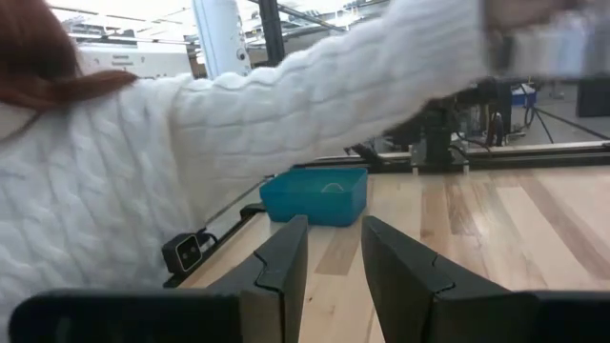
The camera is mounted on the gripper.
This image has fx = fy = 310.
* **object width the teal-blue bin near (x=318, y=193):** 7.5 inches.
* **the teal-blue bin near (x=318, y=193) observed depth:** 20.5 inches.
